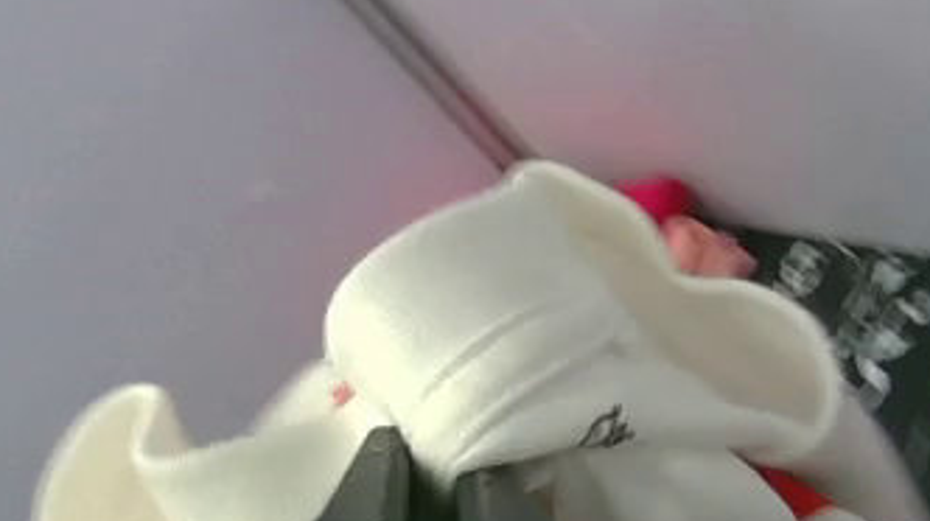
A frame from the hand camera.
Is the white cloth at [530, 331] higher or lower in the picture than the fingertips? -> higher
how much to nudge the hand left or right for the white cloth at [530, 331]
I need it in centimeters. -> right by 1.3 centimetres
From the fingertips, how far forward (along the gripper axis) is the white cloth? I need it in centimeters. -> 0.6 centimetres
